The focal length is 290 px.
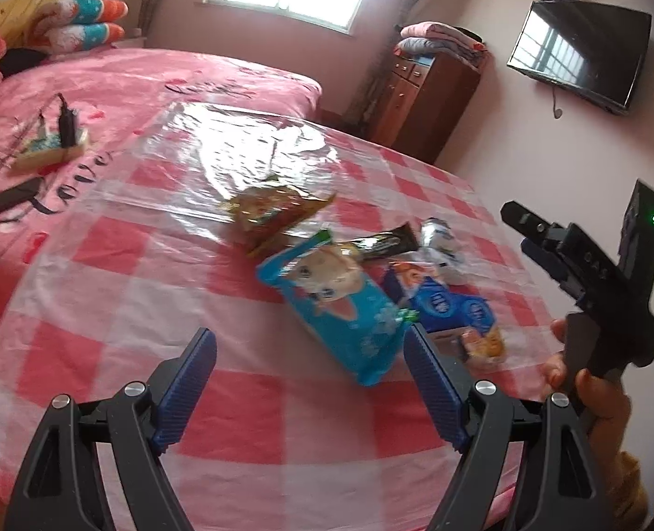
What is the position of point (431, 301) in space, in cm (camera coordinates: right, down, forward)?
(8.5, 2.9, 22.1)

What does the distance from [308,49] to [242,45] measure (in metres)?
0.607

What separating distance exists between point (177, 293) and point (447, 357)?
0.168 m

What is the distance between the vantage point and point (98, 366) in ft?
0.396

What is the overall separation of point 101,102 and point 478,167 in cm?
153.8

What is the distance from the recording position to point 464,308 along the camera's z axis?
247 millimetres

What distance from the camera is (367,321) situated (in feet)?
0.594

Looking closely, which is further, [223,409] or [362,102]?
[362,102]

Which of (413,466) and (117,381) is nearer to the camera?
(117,381)

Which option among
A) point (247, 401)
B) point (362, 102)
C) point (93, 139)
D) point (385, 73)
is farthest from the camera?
point (362, 102)

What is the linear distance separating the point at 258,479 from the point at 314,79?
2.758 m

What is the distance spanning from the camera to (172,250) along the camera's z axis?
0.198m

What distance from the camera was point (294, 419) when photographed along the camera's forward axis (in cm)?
14.9

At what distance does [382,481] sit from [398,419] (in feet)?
0.150

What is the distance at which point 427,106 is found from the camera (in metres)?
1.386

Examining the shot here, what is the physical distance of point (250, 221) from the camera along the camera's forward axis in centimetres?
21.9

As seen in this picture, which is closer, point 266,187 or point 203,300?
point 203,300

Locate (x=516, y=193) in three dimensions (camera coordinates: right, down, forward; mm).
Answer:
(754, -275, 926)

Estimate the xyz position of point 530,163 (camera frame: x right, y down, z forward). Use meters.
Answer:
(0.803, -0.386, 0.861)

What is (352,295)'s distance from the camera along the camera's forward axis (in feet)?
0.621

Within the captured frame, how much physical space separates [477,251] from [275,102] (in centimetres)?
76.7

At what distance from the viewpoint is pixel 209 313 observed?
177mm

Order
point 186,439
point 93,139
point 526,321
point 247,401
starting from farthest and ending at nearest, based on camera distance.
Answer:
point 93,139, point 526,321, point 247,401, point 186,439
